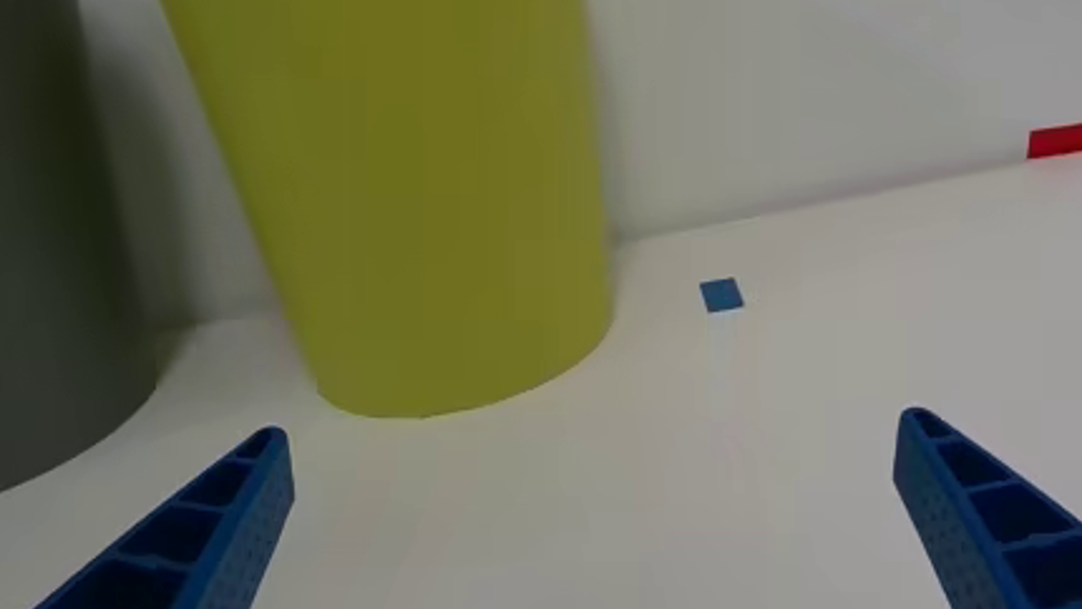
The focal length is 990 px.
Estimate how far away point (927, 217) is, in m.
0.575
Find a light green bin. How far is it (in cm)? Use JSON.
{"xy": [401, 134], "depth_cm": 40.7}
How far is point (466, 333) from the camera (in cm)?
44.0
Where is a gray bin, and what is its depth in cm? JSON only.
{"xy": [44, 232], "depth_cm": 44.8}
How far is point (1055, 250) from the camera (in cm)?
50.4
